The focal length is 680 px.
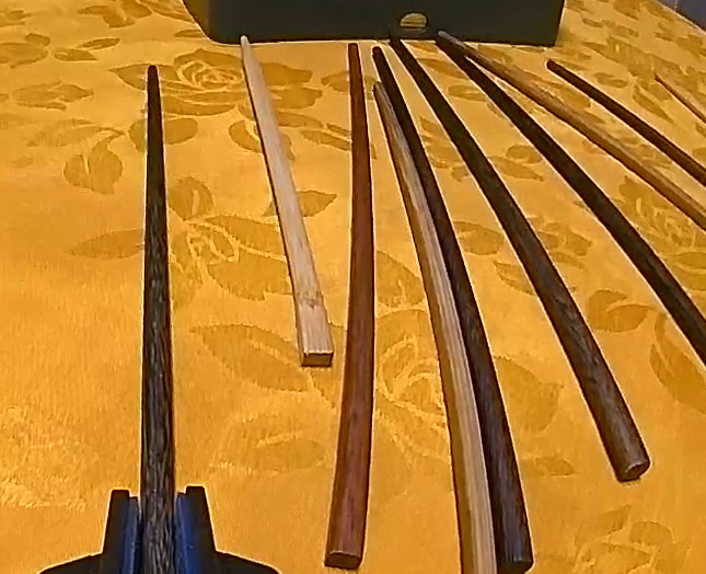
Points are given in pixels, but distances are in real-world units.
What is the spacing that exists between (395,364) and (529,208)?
95 millimetres

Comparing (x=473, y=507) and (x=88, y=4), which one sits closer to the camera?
(x=473, y=507)

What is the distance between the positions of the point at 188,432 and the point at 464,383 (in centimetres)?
6.6

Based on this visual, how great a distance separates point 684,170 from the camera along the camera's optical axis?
0.290 m

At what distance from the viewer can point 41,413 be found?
0.440ft

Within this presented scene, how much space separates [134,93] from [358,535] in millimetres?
195

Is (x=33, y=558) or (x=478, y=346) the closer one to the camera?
(x=33, y=558)

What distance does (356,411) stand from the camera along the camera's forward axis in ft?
0.490

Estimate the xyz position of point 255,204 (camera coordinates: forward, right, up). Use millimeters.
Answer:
(204, -29, 25)

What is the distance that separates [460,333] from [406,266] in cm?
3.0

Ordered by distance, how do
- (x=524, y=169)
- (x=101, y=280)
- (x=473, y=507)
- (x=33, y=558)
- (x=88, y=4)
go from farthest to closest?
1. (x=88, y=4)
2. (x=524, y=169)
3. (x=101, y=280)
4. (x=473, y=507)
5. (x=33, y=558)

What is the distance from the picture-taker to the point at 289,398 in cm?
15.1

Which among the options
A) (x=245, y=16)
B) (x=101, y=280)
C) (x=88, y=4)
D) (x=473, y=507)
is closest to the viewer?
(x=473, y=507)

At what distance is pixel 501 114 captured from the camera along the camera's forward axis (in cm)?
28.6

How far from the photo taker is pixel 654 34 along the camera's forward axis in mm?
462

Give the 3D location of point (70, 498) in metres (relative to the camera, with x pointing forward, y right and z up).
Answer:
(0.121, -0.055, -0.043)

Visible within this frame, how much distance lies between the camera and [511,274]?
0.661ft

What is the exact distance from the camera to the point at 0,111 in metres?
0.229

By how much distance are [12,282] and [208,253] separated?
0.054 meters

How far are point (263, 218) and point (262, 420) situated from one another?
0.241 feet

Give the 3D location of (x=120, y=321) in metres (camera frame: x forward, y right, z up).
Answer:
(0.159, -0.057, -0.008)

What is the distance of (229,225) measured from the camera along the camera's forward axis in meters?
0.194

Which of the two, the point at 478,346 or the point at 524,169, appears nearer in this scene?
the point at 478,346
